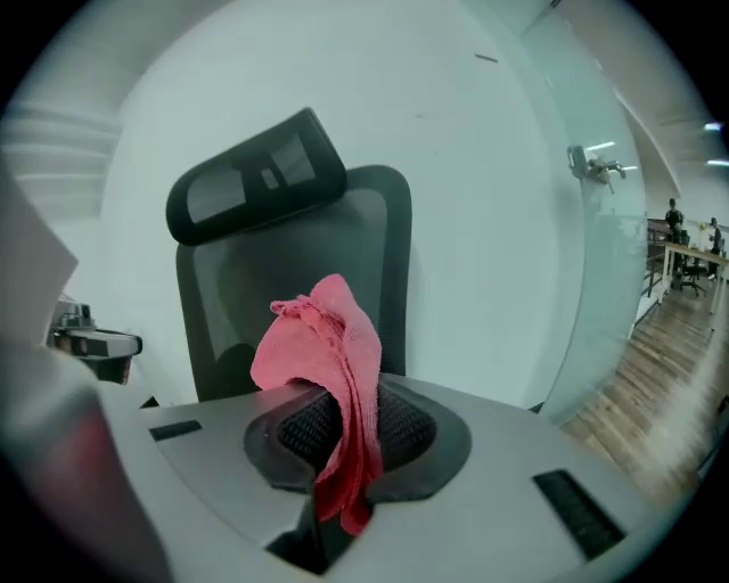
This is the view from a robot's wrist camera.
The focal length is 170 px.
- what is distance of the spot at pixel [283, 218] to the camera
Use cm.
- In camera coordinates, the spot at pixel [283, 218] has a depth of 25.6cm.
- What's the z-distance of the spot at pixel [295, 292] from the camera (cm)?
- The depth of the spot at pixel [295, 292] is 26.7cm.
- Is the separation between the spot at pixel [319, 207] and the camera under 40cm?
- yes
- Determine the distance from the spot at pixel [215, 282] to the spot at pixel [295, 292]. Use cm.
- From the spot at pixel [215, 282] to the spot at pixel [295, 292] it is 20.0cm.
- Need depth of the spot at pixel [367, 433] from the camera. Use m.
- The spot at pixel [367, 433] lies at roughly 0.083m from the camera.
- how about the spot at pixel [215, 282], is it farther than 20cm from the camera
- yes
